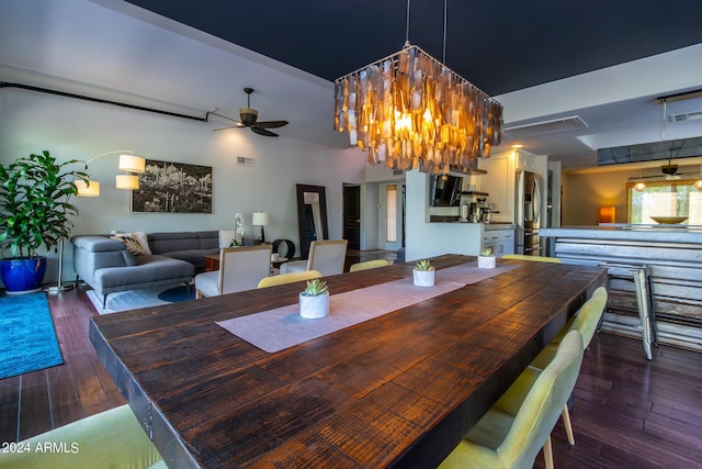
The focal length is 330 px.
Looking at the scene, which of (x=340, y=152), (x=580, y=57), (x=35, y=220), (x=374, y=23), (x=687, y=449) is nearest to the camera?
(x=687, y=449)

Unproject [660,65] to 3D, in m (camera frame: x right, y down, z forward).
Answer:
(3.03, -1.65, 3.27)

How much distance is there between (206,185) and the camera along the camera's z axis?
21.1 ft

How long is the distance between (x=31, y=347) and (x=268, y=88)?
12.9 feet

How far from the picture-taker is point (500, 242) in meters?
5.48

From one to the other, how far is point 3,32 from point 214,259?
322cm

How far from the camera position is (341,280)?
198cm

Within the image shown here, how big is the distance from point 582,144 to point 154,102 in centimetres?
734

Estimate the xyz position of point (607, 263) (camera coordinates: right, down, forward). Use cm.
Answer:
(252, 28, 328)

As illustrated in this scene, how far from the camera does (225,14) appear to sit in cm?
277

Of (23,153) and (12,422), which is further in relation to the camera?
(23,153)

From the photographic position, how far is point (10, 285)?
4344 mm

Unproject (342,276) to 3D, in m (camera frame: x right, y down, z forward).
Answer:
(-0.05, 0.26, 2.11)

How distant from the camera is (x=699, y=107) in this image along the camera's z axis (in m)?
3.83

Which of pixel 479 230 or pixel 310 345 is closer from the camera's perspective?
pixel 310 345

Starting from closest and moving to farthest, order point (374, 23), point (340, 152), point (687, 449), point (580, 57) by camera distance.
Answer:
1. point (687, 449)
2. point (374, 23)
3. point (580, 57)
4. point (340, 152)

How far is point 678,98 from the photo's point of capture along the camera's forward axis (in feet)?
11.0

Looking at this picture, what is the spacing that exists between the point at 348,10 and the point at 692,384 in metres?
3.59

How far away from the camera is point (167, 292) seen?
4.62 meters

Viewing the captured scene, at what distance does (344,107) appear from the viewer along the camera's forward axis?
2094 mm

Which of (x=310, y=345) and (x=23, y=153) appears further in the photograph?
(x=23, y=153)

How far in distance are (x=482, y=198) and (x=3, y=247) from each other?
7238 mm

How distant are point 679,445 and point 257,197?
695 centimetres
